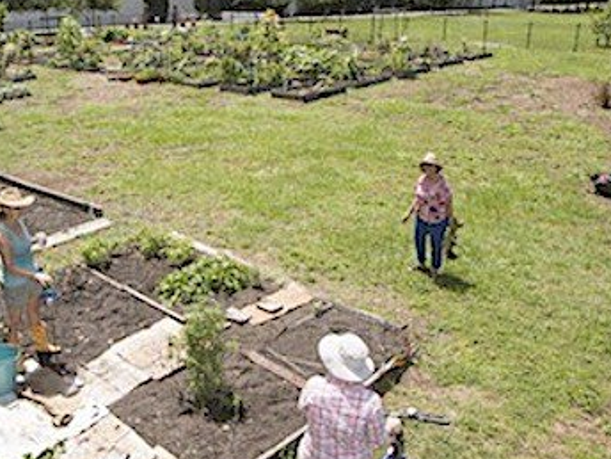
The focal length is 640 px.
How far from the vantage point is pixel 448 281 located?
25.0ft

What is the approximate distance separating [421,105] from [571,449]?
12.6m

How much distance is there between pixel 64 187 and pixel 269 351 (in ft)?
19.4

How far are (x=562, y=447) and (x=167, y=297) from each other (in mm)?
3807

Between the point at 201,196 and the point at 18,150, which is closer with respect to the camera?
the point at 201,196

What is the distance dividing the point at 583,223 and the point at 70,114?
460 inches

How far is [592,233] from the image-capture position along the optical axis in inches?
366

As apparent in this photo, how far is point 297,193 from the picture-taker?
402 inches

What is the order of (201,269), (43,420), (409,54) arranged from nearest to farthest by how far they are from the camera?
(43,420), (201,269), (409,54)

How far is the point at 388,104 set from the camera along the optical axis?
16.9 m

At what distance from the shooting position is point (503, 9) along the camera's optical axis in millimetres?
61882

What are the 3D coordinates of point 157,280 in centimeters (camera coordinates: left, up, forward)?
(170, -56, 713)

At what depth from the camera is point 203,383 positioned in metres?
5.12

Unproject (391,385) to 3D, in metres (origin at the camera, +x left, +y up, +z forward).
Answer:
(-0.71, -1.32, 5.78)

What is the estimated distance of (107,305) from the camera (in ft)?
21.4

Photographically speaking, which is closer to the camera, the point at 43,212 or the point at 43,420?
the point at 43,420

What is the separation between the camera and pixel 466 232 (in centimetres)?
908

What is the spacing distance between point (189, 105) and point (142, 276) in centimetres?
992

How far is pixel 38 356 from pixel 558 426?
4.37m

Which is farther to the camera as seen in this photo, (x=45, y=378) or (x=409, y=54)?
(x=409, y=54)

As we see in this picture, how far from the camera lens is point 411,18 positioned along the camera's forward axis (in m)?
46.0

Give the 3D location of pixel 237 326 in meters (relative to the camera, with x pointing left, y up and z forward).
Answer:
(0.70, -0.94, 6.38)

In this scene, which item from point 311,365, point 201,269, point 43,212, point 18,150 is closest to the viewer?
point 311,365
